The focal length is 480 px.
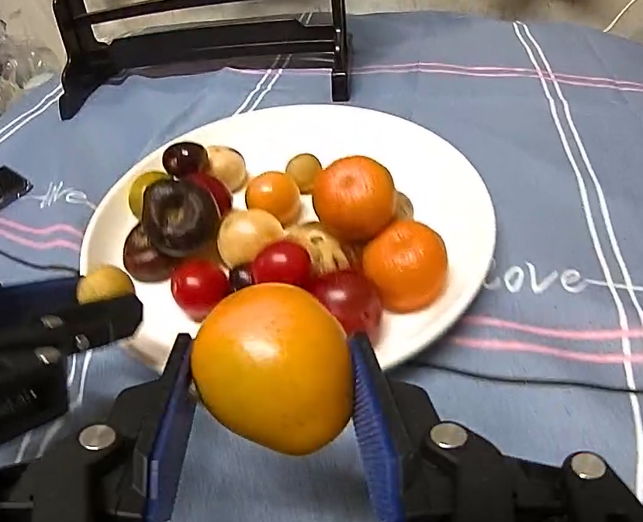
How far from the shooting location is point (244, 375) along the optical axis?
99mm

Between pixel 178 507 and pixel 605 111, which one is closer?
pixel 178 507

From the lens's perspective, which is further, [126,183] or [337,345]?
[126,183]

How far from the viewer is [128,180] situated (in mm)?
327

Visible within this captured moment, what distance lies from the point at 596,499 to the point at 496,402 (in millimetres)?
158

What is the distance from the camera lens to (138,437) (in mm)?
79

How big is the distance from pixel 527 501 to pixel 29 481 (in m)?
0.09

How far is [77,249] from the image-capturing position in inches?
11.82

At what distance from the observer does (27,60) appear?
1255mm

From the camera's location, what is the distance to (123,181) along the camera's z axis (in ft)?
1.06

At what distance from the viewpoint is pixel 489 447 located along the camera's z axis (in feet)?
0.26

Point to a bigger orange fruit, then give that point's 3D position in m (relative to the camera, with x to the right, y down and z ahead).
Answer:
(272, 367), at (-0.010, 0.023, 0.099)

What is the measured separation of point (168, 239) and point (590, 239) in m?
0.26

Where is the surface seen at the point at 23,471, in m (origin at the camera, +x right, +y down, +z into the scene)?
(-0.053, 0.040, 0.069)

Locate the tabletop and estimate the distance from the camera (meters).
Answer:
[631, 457], 0.179 meters

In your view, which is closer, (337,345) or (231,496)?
(337,345)

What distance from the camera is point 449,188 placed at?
0.30m

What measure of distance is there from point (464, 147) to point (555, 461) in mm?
254

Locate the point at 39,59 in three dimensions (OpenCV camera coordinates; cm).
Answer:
(-91.8, -65.4, 126.4)
